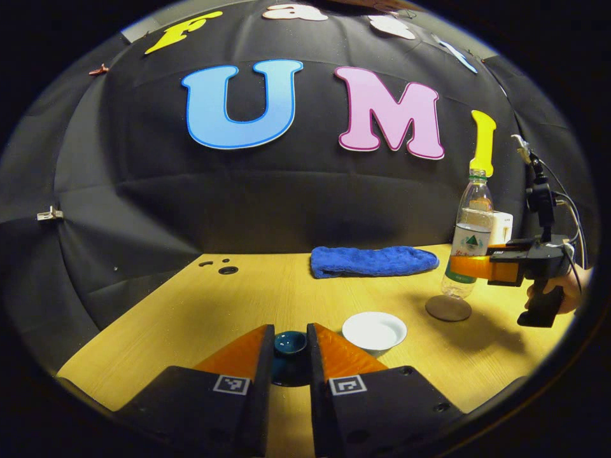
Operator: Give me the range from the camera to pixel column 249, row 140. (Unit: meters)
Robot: 0.451 meters.
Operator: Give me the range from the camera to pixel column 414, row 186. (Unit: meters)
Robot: 0.535 meters.
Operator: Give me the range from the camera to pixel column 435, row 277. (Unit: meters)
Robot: 0.418 meters.
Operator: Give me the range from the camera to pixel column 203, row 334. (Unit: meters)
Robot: 0.252 meters.
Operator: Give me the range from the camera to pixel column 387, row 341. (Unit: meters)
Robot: 0.192 meters.
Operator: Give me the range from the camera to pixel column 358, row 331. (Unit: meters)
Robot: 0.219 meters.
